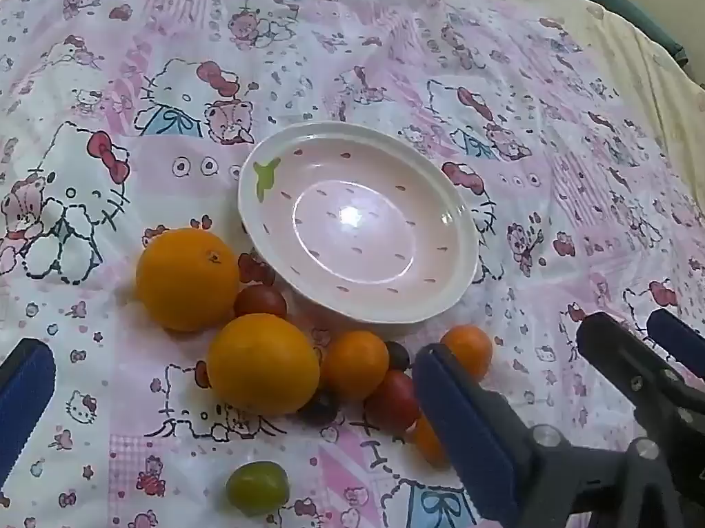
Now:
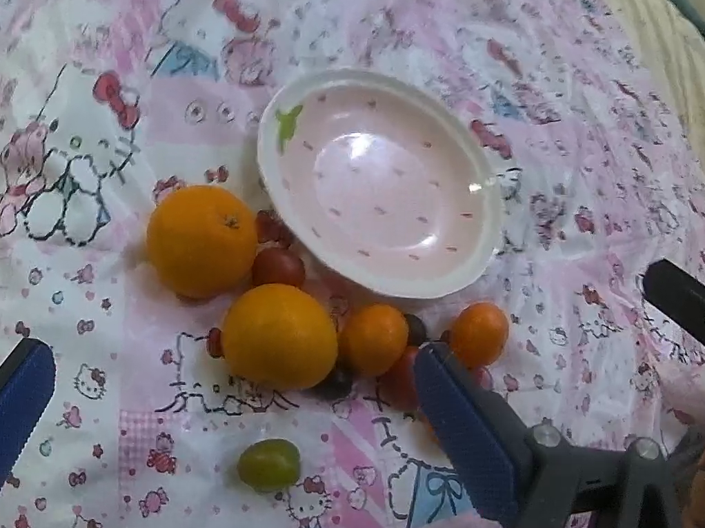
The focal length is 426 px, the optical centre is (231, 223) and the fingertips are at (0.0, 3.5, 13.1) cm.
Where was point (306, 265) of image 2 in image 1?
[288, 300]
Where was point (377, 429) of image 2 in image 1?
[366, 451]
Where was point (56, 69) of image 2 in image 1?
[53, 129]
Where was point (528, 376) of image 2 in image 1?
[517, 393]
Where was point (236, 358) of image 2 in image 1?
[221, 384]
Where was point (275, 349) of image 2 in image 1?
[258, 371]
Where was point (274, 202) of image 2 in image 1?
[255, 245]
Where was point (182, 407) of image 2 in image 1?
[170, 432]
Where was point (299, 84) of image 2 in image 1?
[277, 138]
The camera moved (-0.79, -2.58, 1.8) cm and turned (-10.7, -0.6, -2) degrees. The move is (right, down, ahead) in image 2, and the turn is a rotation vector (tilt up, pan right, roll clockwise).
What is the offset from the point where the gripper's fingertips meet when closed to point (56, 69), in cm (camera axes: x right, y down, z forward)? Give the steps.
Match in image 1: (53, 129)
Lens distortion: too large to triangulate
Depth ≈ 28.1 cm
Right of the camera ≈ -12.9 cm
Down from the camera ≈ -11.3 cm
From the fingertips = (right, down, depth) - fingertips = (-12.9, -11.3, 28.1) - (0.0, 3.5, 13.1) = (-12.9, -14.8, 15.0) cm
Would the fingertips close on that exact spot? no
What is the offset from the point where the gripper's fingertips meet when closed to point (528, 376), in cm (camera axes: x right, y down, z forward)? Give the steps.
Match in image 1: (517, 393)
Lens distortion: too large to triangulate
Depth ≈ 23.2 cm
Right of the camera ≈ 20.9 cm
Down from the camera ≈ 10.8 cm
From the fingertips = (right, down, depth) - fingertips = (20.9, 10.8, 23.2) - (0.0, 3.5, 13.1) = (20.9, 7.3, 10.1) cm
Would the fingertips close on that exact spot? no
